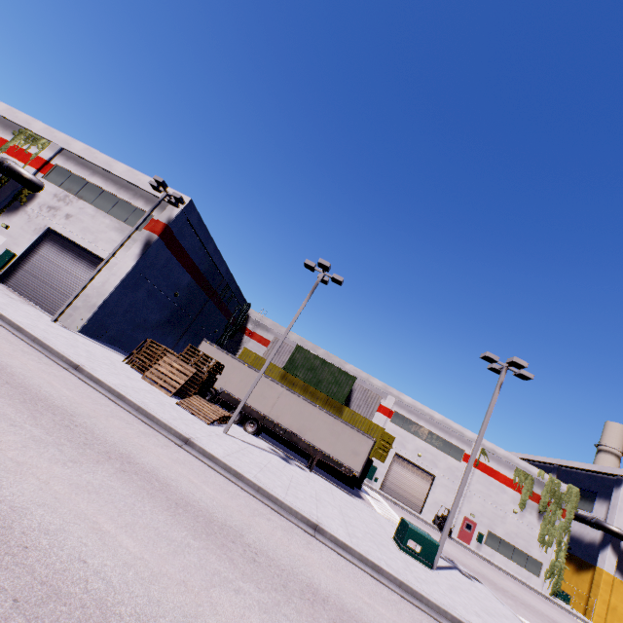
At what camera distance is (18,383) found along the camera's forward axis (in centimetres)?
764

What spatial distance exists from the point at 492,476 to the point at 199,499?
129 feet

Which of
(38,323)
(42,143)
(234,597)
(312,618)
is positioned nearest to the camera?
(234,597)

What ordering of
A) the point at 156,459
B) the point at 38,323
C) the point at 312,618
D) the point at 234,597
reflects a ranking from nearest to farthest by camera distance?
the point at 234,597 → the point at 312,618 → the point at 156,459 → the point at 38,323

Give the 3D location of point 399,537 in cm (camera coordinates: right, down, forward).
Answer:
(379, 975, 1341)

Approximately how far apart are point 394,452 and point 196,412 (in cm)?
2878

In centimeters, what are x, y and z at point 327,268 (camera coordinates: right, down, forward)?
(86, -233, 1673)

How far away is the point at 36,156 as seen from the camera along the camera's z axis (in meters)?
22.7

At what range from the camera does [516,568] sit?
3269cm

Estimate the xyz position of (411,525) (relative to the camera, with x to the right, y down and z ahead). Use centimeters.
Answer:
(426, 912, 1329)

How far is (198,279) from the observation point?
90.2 feet

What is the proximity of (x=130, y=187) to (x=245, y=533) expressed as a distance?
23.2 meters

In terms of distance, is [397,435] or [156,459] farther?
[397,435]

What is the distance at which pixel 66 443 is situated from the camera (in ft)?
20.6

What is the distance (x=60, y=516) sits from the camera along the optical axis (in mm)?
4328

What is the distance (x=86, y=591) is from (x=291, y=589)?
12.8ft

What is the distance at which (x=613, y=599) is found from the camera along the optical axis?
32.1 meters

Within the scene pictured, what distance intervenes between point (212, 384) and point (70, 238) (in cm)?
1372

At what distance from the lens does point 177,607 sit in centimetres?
399

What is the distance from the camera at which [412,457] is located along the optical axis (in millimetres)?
36219

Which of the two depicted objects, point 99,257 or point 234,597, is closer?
point 234,597

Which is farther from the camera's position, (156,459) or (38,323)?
(38,323)

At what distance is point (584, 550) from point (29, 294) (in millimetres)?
59237
